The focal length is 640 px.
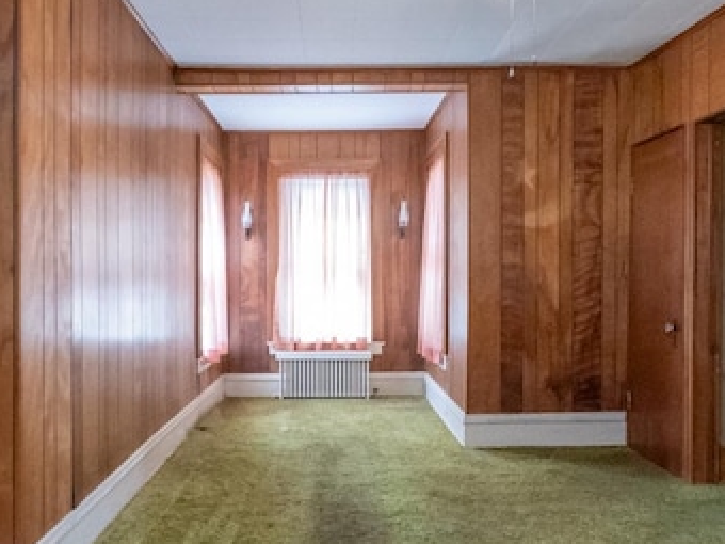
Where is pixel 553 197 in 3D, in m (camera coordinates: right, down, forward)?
(1.31, -0.50, 4.39)

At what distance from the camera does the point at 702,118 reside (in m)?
3.61

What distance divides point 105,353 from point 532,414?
2.78m

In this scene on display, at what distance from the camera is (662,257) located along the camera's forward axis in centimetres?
394

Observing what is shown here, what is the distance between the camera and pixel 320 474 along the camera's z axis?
3747mm

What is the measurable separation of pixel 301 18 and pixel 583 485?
9.93 feet

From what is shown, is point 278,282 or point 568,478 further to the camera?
point 278,282

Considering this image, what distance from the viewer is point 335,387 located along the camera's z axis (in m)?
6.17

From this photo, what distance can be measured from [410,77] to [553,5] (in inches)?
48.3

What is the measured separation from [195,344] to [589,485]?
307cm

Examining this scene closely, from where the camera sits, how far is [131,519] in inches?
119

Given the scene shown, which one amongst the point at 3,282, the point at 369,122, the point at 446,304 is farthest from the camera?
the point at 369,122

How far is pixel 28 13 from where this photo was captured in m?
2.32

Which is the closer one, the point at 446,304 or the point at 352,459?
the point at 352,459

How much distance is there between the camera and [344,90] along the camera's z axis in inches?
180

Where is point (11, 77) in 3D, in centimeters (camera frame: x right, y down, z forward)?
(-120, -66, 225)

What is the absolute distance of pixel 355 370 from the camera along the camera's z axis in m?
6.17

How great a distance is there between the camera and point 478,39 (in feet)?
12.7

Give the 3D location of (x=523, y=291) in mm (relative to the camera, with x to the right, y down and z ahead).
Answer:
(1108, 140, 4363)

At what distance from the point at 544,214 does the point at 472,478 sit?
186 cm

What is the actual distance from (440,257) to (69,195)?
3244 mm

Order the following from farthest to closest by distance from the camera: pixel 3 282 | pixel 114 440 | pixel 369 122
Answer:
1. pixel 369 122
2. pixel 114 440
3. pixel 3 282

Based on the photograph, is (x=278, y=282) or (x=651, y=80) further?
(x=278, y=282)
